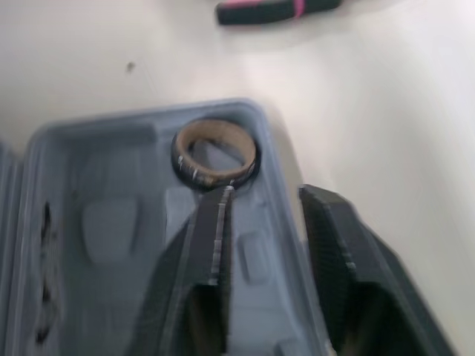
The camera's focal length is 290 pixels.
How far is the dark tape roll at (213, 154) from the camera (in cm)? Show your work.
True size ≈ 4.3 cm
Edges: (171, 154), (258, 154)
Size in the image = 258 - 171 = 87 px
Depth = focal length × true size / size in the image = 290 × 4.3 / 87 = 14.3 cm
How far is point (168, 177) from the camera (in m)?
0.148
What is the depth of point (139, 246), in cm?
13.4
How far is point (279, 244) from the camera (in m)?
0.136
